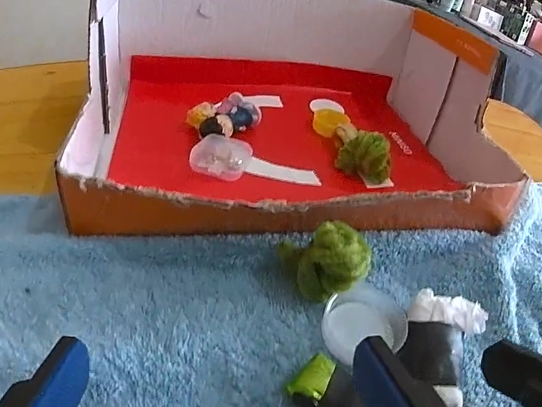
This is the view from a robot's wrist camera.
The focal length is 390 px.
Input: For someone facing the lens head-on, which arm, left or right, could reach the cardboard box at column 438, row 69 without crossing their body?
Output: left
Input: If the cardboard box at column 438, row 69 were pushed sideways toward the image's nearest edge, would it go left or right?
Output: right
